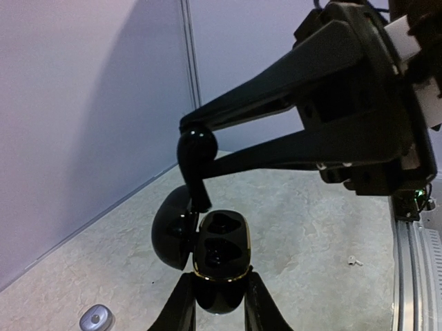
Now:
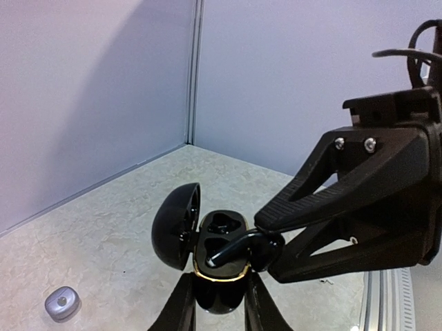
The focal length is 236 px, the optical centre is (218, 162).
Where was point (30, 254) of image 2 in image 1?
[61, 279]
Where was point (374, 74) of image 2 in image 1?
hidden
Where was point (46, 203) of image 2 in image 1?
[71, 229]
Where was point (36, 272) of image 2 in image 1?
[69, 294]
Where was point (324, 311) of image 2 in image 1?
[356, 294]
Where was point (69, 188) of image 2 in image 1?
[91, 211]
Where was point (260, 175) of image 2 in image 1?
hidden
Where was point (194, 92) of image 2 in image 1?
[198, 96]
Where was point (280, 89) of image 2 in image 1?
hidden
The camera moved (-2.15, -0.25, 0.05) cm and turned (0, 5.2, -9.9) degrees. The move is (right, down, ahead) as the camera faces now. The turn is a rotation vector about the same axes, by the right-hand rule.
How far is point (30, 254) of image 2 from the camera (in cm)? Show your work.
Same point in image 1: (61, 279)
Lens distortion: too large to triangulate
Depth ≈ 35.0 cm
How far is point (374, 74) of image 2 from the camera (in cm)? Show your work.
Same point in image 1: hidden, so can't triangulate
Depth ≈ 58.8 cm
